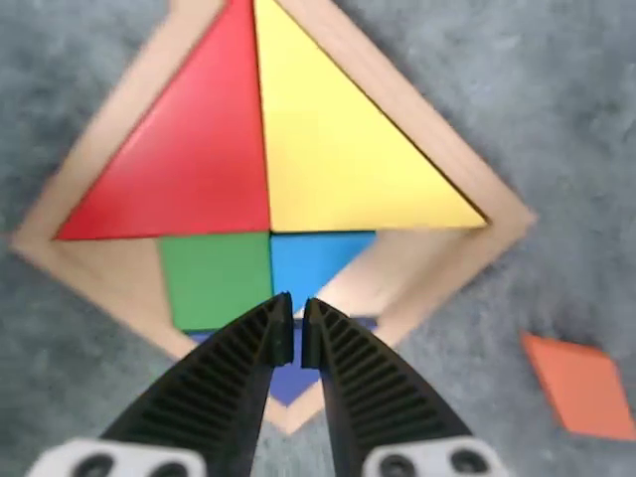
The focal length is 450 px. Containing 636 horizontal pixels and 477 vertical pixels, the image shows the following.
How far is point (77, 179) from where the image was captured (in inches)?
5.58

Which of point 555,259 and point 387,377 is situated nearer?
point 387,377

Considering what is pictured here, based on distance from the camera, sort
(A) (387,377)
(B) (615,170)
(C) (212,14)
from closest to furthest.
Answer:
(A) (387,377), (C) (212,14), (B) (615,170)

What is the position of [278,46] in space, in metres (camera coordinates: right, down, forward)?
(-0.014, -0.054, 0.126)

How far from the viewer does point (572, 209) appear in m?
0.15

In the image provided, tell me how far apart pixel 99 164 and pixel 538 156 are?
140 mm

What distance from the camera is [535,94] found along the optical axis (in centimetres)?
14.0

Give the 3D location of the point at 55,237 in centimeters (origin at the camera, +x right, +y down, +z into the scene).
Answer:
(-9.0, -0.1, 14.9)

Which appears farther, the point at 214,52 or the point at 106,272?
the point at 106,272

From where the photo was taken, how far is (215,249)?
0.15 m

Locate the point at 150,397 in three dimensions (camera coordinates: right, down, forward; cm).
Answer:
(-3.4, 3.0, 8.7)

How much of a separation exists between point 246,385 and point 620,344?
152 millimetres

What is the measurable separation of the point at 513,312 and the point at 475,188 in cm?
5.6

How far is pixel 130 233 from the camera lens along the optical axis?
14.7cm

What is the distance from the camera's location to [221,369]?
3.81 inches

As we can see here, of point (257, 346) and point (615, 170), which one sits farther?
point (615, 170)

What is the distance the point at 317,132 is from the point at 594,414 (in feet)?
0.49

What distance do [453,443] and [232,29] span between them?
0.12 metres

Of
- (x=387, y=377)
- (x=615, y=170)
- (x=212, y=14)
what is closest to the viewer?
(x=387, y=377)

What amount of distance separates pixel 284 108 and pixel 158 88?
0.04 m

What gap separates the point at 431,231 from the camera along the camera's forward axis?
0.15m

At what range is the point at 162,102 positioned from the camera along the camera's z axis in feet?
0.43

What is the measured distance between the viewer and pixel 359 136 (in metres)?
0.13
